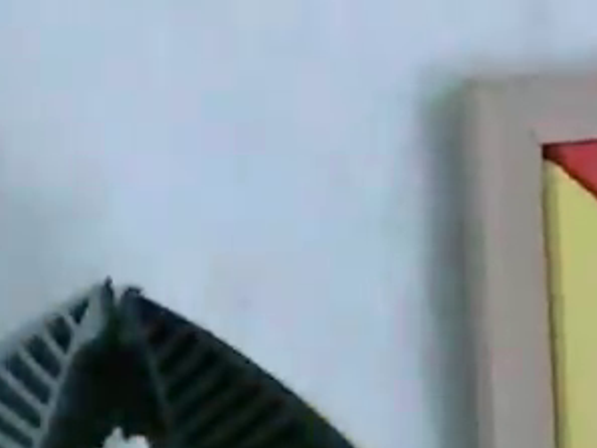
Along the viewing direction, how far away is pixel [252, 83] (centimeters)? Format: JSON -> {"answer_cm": 13.4}
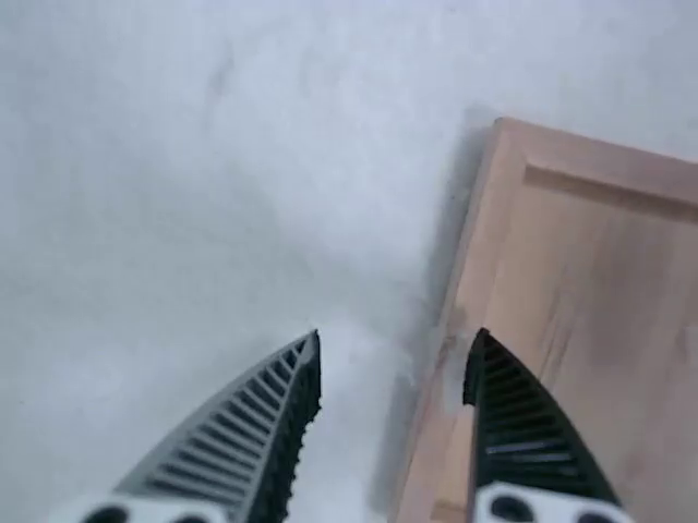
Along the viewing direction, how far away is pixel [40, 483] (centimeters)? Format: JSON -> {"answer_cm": 14.2}
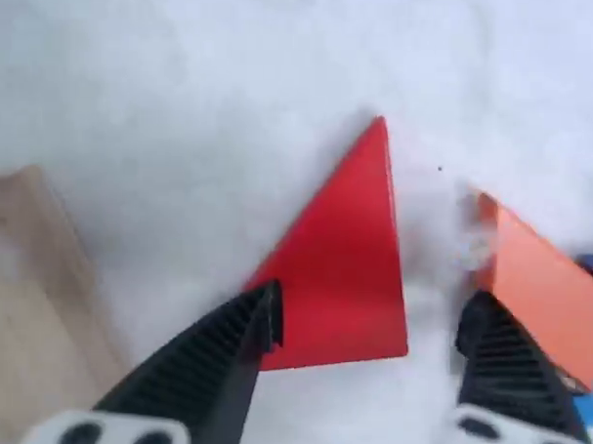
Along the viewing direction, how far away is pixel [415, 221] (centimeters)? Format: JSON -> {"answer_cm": 11.4}
